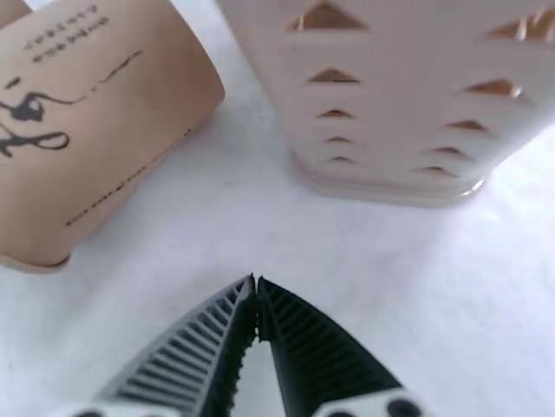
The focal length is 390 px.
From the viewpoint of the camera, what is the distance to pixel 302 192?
0.187 m

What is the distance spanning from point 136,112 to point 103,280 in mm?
88

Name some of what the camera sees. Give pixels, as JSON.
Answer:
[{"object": "basket wall", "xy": [408, 96]}]

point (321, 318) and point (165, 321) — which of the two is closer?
point (321, 318)

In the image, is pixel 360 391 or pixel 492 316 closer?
pixel 360 391

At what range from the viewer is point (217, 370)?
3.72 inches

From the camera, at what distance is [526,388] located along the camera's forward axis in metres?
0.151

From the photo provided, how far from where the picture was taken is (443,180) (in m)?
0.161

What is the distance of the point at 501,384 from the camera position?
0.502 ft

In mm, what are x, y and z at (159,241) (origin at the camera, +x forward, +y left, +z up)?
(191, 53, -18)

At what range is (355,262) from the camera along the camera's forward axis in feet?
0.576

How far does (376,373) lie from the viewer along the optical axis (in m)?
0.091

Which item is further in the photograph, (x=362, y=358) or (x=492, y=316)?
(x=492, y=316)

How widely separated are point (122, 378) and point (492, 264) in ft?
0.488

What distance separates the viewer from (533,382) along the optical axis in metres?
0.152

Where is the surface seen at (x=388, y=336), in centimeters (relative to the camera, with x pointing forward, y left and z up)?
(16.5, -5.0, -5.5)

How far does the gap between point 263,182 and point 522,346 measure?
12.8 cm

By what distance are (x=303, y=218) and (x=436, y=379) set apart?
8.5cm
